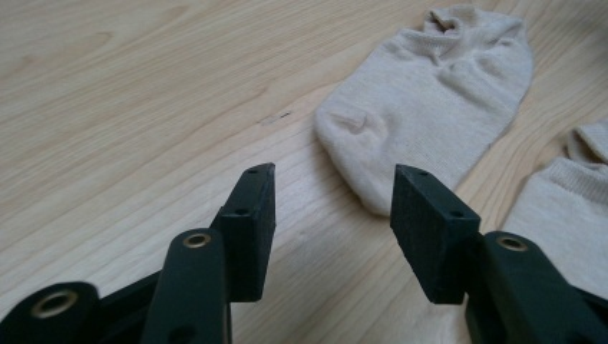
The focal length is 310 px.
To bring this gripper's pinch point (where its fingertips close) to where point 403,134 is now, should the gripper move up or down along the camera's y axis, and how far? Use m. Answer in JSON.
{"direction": "up", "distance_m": 0.027}

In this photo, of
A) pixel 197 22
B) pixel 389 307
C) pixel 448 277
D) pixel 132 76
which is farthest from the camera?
pixel 197 22

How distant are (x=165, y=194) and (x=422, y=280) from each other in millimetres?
105

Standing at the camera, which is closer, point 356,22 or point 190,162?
point 190,162

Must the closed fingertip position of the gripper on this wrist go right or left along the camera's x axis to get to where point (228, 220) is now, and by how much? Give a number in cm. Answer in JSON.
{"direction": "left", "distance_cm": 2.7}

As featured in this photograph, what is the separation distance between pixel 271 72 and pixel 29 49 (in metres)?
0.136

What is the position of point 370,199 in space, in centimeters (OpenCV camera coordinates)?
(2.9, 1.2, 13.4)

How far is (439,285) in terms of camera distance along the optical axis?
0.074 meters

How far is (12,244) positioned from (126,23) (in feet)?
0.461

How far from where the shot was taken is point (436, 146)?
0.507 ft

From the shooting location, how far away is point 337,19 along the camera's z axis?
207mm

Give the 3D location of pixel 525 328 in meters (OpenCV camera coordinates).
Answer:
(0.034, 0.024, 0.047)

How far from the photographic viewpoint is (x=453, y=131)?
0.160m

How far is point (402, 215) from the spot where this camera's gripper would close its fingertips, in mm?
29

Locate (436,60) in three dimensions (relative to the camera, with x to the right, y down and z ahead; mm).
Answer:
(81, -68, 190)

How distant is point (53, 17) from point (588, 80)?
329 millimetres

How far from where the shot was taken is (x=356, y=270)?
12.0 cm

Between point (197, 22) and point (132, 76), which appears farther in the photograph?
point (197, 22)

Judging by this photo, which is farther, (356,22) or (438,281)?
(356,22)

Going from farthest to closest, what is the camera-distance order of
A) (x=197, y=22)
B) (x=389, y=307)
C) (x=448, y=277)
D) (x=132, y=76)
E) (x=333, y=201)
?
(x=197, y=22)
(x=132, y=76)
(x=333, y=201)
(x=389, y=307)
(x=448, y=277)

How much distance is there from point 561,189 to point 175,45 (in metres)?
0.214

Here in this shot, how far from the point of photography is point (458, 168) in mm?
148

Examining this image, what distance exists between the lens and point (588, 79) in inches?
7.46

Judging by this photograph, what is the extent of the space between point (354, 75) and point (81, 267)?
0.158m

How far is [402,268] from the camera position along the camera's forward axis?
122mm

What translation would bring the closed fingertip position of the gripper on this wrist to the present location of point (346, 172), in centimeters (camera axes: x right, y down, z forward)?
(0.9, -0.7, 2.7)

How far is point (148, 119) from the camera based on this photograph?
6.01 inches
